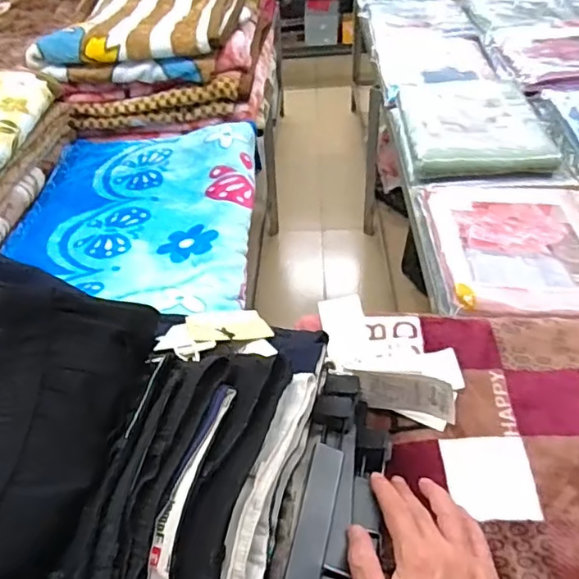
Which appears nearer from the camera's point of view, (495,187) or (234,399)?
(234,399)

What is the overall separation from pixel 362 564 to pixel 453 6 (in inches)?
82.69

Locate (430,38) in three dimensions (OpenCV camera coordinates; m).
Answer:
(0.447, -0.811, 1.857)

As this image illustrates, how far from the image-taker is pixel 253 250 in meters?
1.72

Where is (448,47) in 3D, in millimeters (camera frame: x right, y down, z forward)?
(482, -750, 1788)

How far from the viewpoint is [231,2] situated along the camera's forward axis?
154.9 cm

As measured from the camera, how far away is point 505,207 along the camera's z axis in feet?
3.49

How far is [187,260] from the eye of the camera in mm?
968

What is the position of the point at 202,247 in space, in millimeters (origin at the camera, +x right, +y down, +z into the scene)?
(-159, -76, 990)

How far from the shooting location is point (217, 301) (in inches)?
34.42

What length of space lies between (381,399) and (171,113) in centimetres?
101.5

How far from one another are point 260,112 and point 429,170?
1.604 ft

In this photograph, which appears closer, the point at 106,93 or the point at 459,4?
the point at 106,93

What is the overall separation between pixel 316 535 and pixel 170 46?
1.14 metres

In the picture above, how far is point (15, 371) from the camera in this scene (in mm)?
518

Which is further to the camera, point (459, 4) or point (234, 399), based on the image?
point (459, 4)

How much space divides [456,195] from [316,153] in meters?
1.46

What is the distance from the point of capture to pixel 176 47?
1260 mm

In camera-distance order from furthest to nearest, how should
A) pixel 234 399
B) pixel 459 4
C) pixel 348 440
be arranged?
1. pixel 459 4
2. pixel 348 440
3. pixel 234 399

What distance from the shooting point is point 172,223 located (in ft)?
3.53

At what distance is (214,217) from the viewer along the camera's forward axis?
3.500ft

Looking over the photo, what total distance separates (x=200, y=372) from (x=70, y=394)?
125 millimetres

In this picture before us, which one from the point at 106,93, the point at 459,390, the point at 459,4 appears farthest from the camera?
the point at 459,4
